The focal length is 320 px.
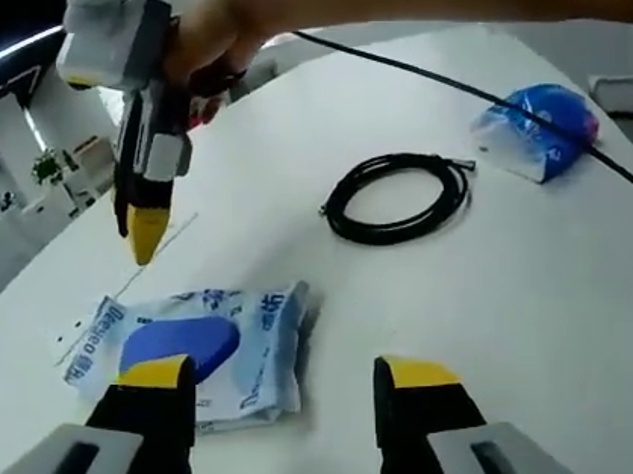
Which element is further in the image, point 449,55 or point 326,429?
point 449,55

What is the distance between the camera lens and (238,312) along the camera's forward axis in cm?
22.6

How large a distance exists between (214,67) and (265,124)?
1.711ft

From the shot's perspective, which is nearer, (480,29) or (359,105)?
(359,105)

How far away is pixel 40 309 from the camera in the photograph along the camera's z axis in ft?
1.21

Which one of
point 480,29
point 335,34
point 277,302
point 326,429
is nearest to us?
point 326,429

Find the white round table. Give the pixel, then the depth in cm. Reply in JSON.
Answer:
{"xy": [526, 282], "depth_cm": 17.4}

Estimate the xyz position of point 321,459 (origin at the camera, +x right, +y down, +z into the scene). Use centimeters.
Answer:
(0.5, 11.5, 13.7)

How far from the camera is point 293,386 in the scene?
0.524ft

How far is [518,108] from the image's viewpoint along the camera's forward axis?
0.24 meters

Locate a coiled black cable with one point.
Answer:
[399,199]

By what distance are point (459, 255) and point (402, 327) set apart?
7.1 cm

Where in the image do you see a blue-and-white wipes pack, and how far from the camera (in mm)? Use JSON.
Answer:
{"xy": [211, 343], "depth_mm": 204}

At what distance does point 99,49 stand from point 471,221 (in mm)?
288

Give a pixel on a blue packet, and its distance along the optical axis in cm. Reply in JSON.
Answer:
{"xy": [536, 130], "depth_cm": 23.2}

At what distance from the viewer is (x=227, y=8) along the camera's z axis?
0.521ft

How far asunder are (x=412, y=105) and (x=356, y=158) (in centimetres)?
19.0

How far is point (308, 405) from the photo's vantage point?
0.17 metres

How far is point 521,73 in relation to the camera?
1.530 feet

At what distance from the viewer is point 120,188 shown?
207mm

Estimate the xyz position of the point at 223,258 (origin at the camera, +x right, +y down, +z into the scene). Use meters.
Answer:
(-0.094, 0.022, 0.317)
